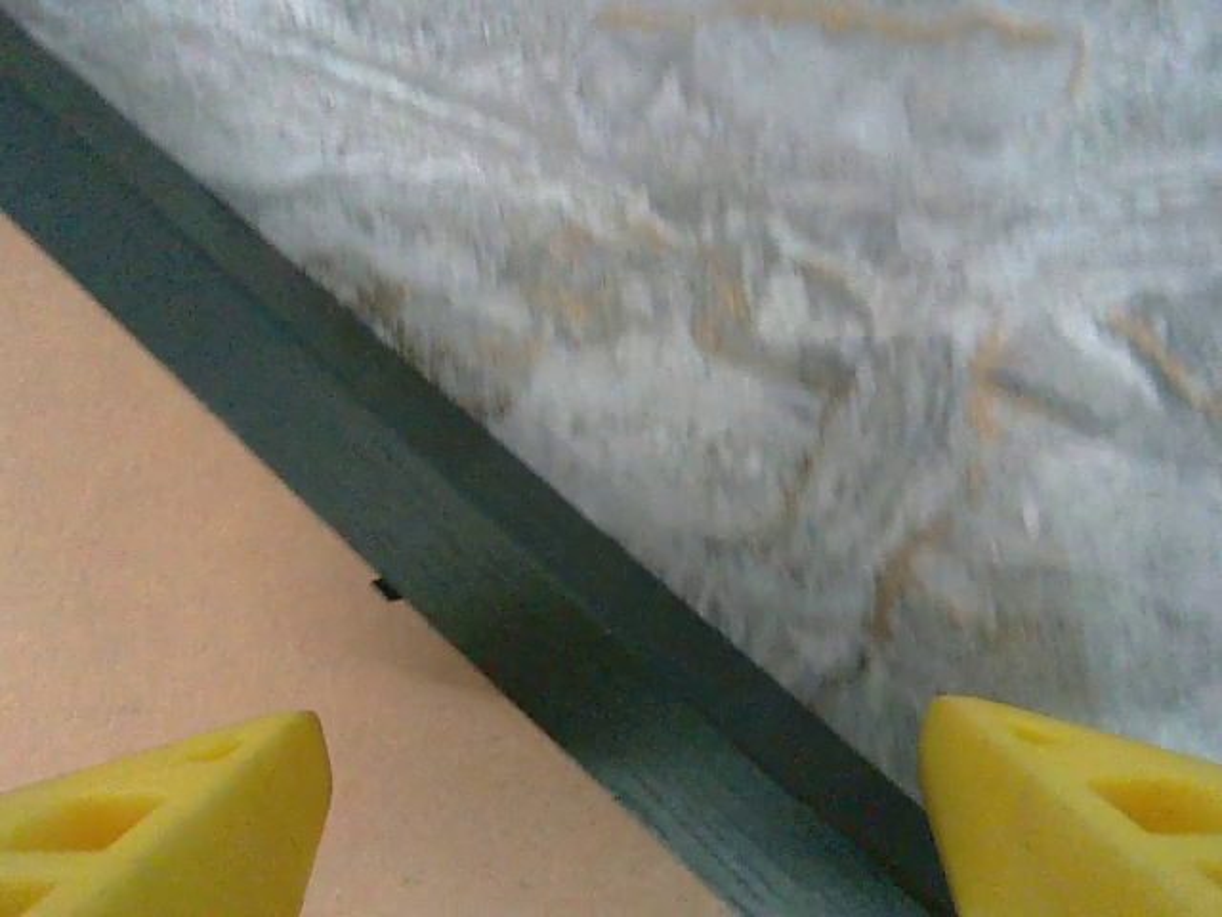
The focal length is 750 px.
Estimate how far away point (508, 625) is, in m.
0.104
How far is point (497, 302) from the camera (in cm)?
12.3
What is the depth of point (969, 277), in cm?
10.2
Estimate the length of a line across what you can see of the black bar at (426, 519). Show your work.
True span ~ 2.6 cm
Endpoints: (379, 572), (495, 442)
Span in pixels = sqrt((495 - 379)**2 + (572 - 442)**2) = 174 px
